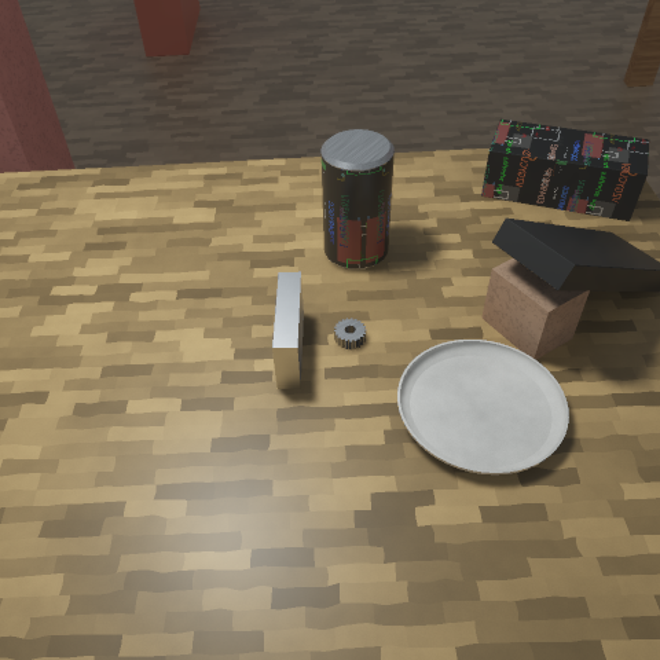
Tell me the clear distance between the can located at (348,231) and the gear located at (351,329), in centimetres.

7.5

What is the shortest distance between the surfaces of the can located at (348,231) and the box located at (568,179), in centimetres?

13.5

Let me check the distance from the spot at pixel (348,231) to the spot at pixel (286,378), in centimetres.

16.3

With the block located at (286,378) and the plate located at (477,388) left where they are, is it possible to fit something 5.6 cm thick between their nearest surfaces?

yes

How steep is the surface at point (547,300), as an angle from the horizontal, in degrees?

1

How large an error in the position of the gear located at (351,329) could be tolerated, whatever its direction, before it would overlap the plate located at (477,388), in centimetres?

5.0

